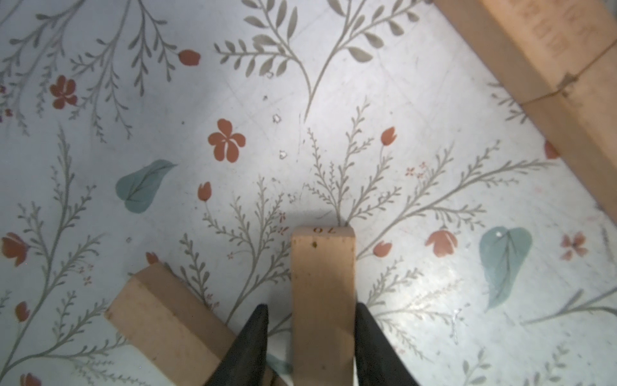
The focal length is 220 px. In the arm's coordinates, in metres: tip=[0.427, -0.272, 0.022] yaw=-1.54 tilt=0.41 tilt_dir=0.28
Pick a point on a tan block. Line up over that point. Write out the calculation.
Tan block: pixel (322, 267)
Where the gripper would land: (308, 314)
Error right in the image ≈ 0.007 m
Error up in the image ≈ 0.025 m
Image right, in the arm's axes = (cos(yaw), sin(yaw)) = (cos(-1.54), sin(-1.54)) = (0.031, -1.000)
Image up, in the arm's axes = (-sin(yaw), cos(yaw)) = (1.000, 0.031)
Move = error right × image right + error up × image up = 0.007 × (0.031, -1.000) + 0.025 × (1.000, 0.031) = (0.025, -0.006) m
New position = tip + move = (0.427, -0.272) + (0.025, -0.006) = (0.452, -0.278) m
Length of the move = √(0.025² + (-0.006)²) = 0.026 m
Lined up to begin with (within 0.02 m)? 0.026 ≥ 0.02, so no
